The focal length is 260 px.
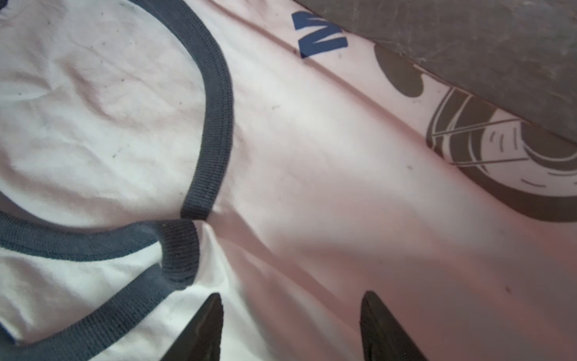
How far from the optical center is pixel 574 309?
0.129 metres

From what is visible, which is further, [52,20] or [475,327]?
[52,20]

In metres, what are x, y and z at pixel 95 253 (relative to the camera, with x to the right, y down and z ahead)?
(-0.097, 0.034, 0.137)

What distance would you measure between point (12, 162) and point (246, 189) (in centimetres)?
14.2

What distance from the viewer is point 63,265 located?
13.9 cm

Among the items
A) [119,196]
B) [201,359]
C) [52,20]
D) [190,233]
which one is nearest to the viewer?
[201,359]

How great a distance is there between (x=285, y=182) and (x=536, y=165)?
0.133 meters

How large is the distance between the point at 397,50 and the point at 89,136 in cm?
19.0

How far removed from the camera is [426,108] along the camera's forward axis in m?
0.147

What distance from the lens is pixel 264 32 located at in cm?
15.5

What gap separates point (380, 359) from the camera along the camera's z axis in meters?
0.076

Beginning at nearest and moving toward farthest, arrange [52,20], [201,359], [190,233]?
[201,359] → [190,233] → [52,20]

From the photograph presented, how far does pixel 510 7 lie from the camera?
0.153m

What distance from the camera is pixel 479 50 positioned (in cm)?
15.1

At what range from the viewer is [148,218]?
0.146m

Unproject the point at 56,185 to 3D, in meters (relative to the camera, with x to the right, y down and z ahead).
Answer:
(-0.132, 0.002, 0.151)

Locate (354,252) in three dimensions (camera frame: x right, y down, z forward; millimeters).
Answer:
(34, 34, 139)

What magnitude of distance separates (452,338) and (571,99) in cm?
13.7

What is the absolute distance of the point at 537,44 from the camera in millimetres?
149

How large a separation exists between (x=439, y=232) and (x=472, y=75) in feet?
0.287

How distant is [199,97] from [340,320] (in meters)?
0.136

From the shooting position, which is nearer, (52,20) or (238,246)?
(238,246)
